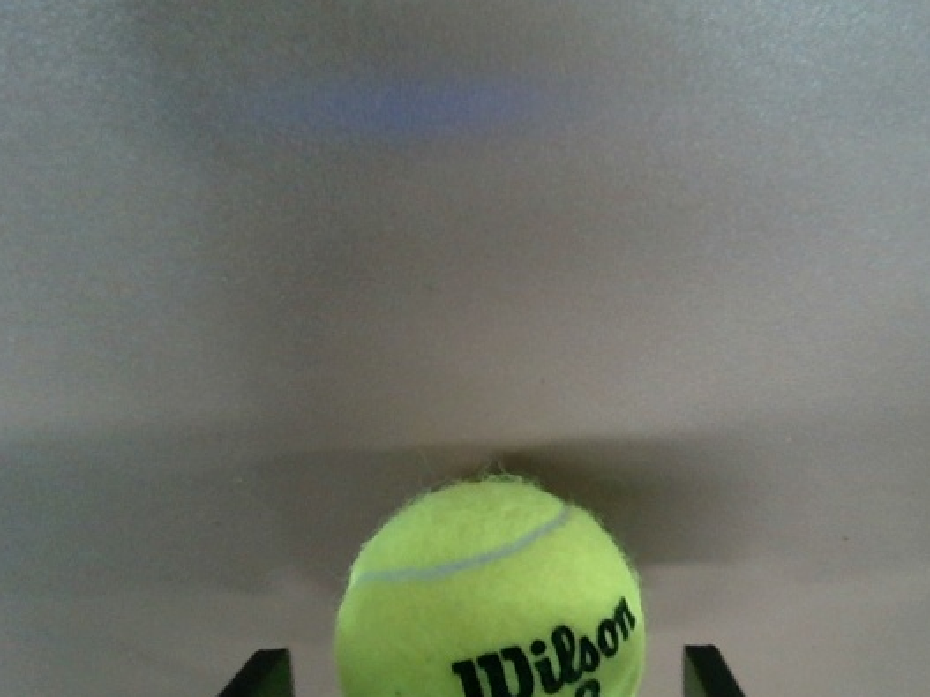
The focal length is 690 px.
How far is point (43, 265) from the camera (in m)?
0.142
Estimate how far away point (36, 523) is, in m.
0.179
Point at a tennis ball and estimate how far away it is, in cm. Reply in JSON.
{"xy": [491, 639], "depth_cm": 12.1}
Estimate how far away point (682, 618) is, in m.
0.195
